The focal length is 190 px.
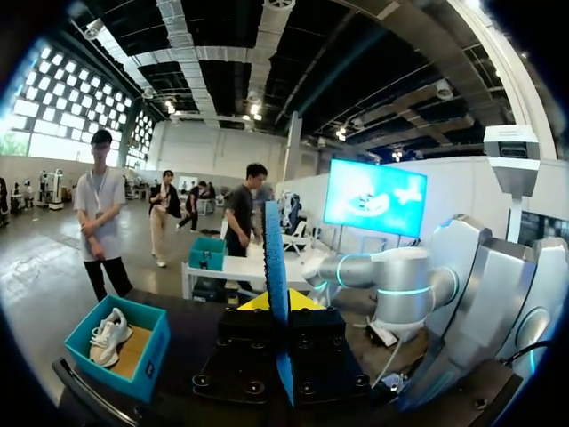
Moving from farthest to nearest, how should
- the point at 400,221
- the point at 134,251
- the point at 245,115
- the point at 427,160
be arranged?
1. the point at 245,115
2. the point at 134,251
3. the point at 427,160
4. the point at 400,221

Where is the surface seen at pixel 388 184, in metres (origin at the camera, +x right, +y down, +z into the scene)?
(1.038, -0.329, 1.636)

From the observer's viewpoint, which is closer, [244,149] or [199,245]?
[199,245]

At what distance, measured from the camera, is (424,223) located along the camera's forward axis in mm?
2328

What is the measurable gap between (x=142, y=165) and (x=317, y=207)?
831.3 centimetres

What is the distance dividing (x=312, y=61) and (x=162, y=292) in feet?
19.979

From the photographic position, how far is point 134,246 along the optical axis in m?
3.119

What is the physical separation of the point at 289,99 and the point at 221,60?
2.836 metres

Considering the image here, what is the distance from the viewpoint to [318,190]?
533.4cm

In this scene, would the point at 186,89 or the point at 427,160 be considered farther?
the point at 186,89

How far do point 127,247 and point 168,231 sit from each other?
1.793 meters

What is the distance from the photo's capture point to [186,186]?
7.401m

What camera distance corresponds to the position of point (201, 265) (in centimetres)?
138.8

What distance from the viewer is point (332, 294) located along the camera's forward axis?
0.642m

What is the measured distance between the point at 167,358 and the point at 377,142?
28.067 ft

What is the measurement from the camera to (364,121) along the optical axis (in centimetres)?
587.4

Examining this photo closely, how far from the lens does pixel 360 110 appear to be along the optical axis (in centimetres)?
555.8

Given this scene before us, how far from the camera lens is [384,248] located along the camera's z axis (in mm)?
3007

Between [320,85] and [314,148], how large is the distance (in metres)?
3.351

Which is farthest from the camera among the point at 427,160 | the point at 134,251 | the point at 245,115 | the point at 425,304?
the point at 245,115

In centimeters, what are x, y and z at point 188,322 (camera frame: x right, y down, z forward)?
(-43.9, 48.4, 69.2)

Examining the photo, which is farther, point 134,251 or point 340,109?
point 340,109

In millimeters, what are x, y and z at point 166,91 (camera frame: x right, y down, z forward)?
(-4858, -5288, 5386)
